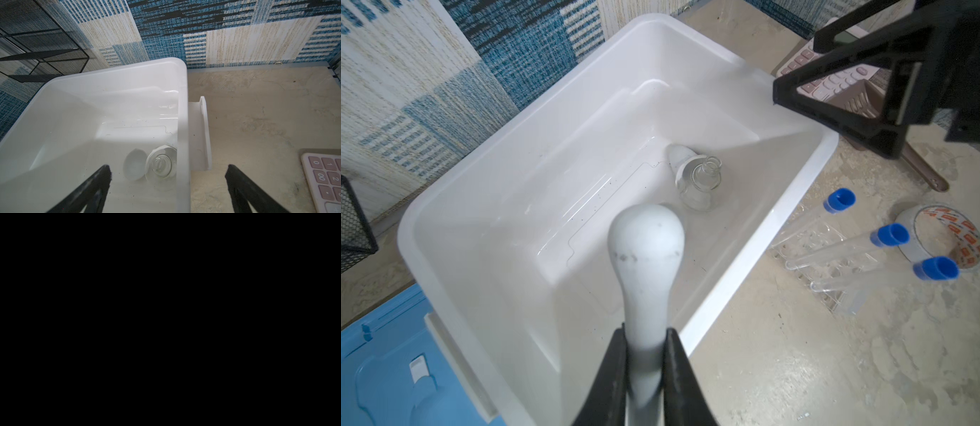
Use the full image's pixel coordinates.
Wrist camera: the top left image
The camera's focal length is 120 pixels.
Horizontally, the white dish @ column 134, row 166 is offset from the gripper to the left.
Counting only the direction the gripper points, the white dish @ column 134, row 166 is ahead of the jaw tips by 13.0 cm.
